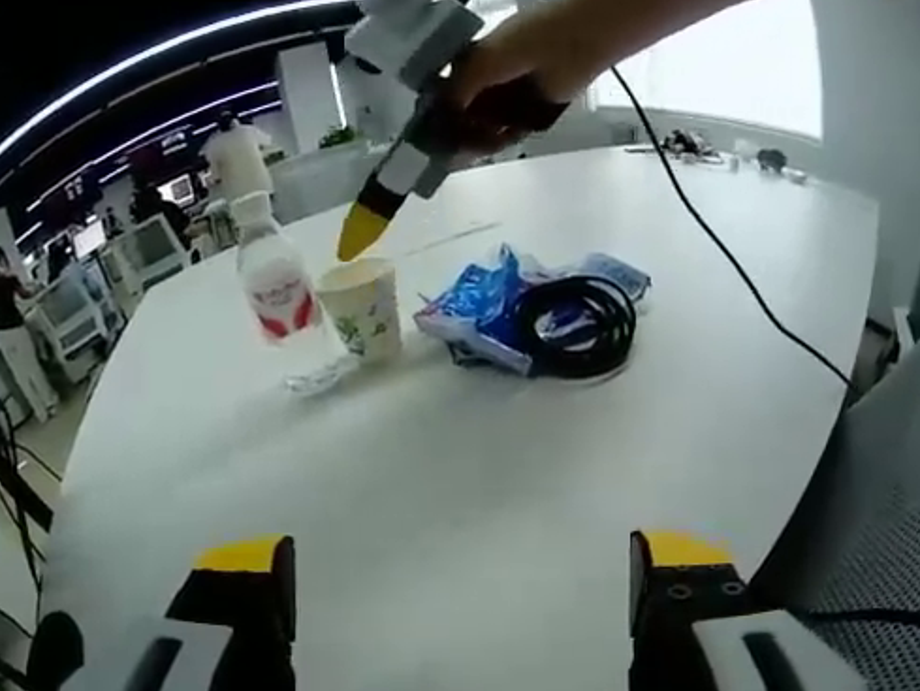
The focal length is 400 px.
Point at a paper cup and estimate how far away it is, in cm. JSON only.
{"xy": [356, 290], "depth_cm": 30.8}
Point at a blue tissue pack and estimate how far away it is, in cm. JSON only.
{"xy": [473, 334], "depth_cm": 30.0}
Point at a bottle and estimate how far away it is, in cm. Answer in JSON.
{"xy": [275, 283], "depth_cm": 27.2}
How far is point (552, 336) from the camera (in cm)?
33.3
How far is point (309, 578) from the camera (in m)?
0.192
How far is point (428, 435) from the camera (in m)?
0.277
